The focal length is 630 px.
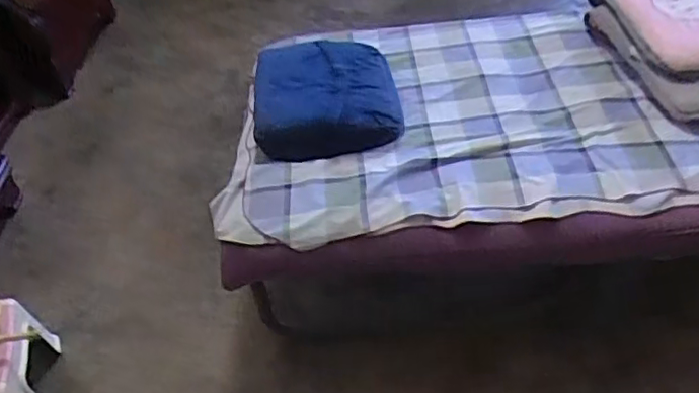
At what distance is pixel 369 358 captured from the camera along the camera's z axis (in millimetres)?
1477

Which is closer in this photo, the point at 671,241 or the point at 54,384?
the point at 671,241

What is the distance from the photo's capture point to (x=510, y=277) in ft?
3.96

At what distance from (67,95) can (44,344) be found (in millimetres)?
1039

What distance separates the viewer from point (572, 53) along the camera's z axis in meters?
1.52

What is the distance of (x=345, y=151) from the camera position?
1332 millimetres

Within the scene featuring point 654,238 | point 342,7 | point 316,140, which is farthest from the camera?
point 342,7

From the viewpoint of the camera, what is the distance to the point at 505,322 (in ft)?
4.39

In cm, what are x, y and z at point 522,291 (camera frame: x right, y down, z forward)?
(33.9, 18.6, 124.4)

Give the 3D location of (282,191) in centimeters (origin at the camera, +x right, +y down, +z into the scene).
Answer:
(-13.4, -0.9, 125.9)

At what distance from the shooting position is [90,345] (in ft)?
4.99

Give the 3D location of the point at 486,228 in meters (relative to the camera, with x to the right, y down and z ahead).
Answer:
(0.254, 0.059, 1.175)

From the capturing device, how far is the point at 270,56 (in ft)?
4.95

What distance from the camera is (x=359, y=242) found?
118.1 centimetres

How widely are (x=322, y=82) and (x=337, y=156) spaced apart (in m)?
0.22

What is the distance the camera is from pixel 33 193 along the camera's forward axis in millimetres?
1921

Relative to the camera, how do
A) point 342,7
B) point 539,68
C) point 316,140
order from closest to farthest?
point 316,140 → point 539,68 → point 342,7

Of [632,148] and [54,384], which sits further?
[54,384]

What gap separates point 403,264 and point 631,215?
0.42m

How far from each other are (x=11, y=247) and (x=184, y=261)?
50.2 centimetres

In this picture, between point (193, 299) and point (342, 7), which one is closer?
point (193, 299)

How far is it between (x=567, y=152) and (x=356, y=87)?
477mm

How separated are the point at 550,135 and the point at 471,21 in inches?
17.29
